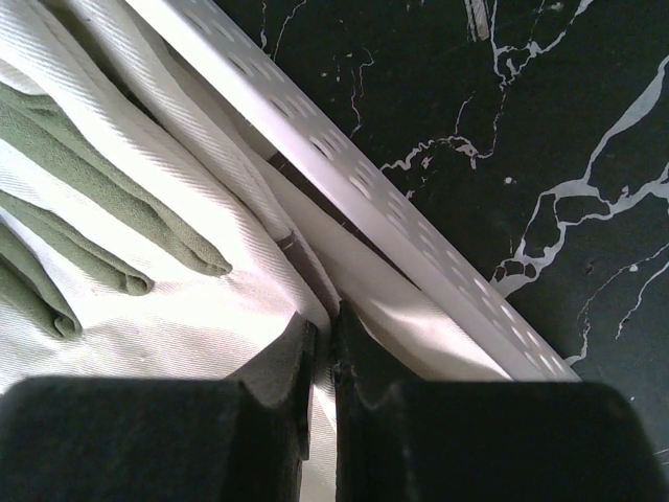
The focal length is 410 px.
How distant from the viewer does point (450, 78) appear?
0.146 metres

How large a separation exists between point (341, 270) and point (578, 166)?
0.096 meters

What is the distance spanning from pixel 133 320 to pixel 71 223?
0.135ft

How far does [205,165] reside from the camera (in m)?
0.109

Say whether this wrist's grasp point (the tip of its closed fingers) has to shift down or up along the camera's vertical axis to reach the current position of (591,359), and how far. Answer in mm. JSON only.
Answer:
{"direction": "down", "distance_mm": 26}

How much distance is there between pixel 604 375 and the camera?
17.9 centimetres

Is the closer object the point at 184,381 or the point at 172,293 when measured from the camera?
the point at 184,381

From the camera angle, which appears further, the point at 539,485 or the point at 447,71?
the point at 447,71

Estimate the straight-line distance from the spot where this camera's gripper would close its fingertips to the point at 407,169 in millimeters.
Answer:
62

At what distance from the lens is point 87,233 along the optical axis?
0.141 meters

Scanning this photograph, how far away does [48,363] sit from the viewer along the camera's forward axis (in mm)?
163

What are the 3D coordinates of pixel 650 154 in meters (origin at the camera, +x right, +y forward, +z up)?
(0.112, 0.144, 0.036)

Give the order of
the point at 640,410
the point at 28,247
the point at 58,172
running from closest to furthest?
the point at 58,172 → the point at 28,247 → the point at 640,410

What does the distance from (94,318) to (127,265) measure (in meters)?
0.032

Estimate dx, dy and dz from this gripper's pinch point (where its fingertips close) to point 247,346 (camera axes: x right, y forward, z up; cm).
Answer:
(-3.1, 0.5, -1.5)

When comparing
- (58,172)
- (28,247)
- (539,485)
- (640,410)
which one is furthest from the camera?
(640,410)

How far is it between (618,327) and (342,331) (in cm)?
13.1

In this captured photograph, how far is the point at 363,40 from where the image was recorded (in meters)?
0.147

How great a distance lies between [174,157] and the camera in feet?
0.342

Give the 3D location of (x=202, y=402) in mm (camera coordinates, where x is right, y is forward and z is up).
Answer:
(-10, 32, -12)

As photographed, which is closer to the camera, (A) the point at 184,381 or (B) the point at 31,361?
(A) the point at 184,381

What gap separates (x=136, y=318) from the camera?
6.07 inches

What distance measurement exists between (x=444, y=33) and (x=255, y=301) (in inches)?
4.49

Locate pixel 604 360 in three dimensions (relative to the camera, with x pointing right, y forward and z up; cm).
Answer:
(11.7, 17.6, -4.5)

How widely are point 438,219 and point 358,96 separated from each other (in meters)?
0.057

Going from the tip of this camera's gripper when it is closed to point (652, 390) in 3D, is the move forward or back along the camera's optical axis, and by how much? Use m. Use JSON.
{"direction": "forward", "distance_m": 0.028}

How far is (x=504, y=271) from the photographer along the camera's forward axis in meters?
0.169
